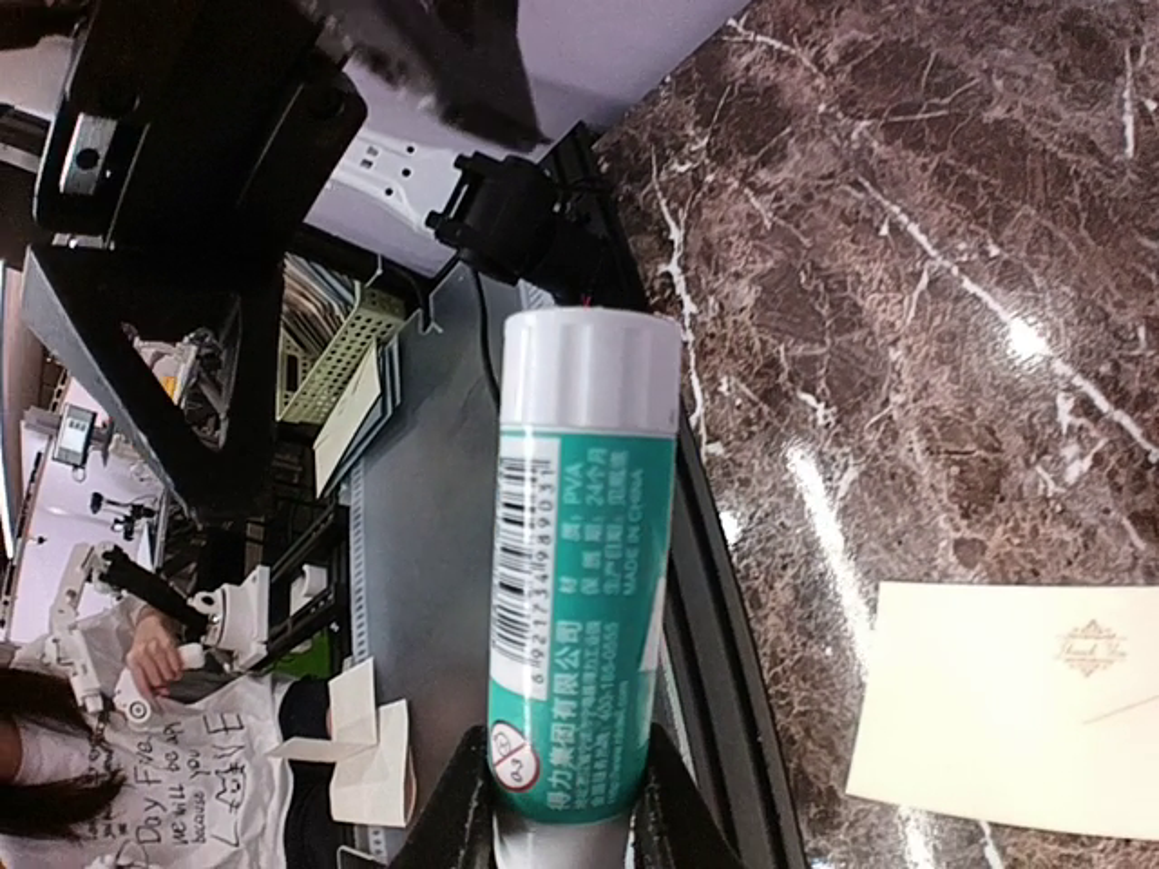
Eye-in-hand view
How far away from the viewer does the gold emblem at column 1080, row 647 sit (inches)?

8 inches

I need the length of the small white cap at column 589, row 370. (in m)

0.02 meters

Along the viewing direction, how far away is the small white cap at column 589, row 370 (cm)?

7 centimeters

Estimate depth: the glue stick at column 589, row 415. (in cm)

7 centimeters

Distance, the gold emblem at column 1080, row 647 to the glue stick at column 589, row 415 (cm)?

27 centimeters

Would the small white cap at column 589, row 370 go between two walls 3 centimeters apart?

Yes

